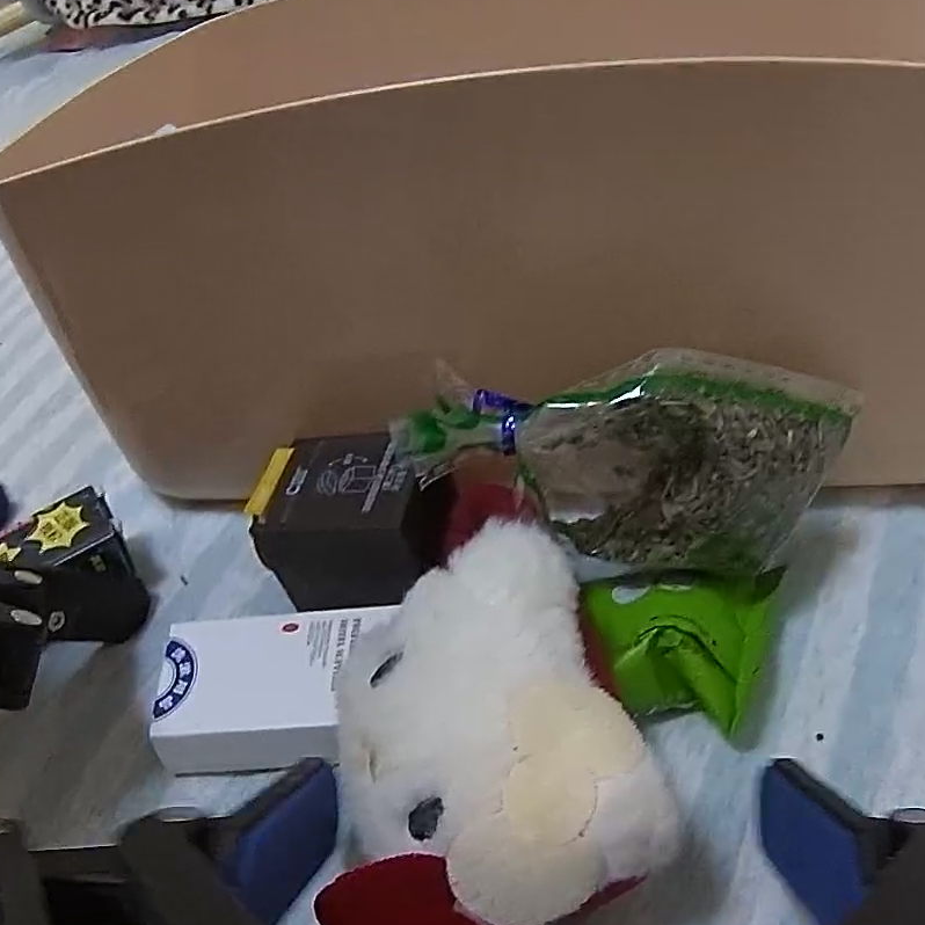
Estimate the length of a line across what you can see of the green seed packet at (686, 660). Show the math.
Physical span ≈ 2.8 cm
Opposite edges: (682, 576), (689, 708)
Span in the image = sqrt((689 - 682)^2 + (708 - 576)^2) = 132 px
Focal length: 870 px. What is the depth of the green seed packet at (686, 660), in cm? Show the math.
Depth = focal length * physical span / span in the image = 870 * 2.8 / 132 = 18.5 cm
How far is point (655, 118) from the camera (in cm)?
13.8
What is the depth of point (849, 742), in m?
0.174
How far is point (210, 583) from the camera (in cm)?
21.8
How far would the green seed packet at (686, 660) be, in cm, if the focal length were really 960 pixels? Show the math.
Depth = focal length * physical span / span in the image = 960 * 2.8 / 132 = 20.4 cm
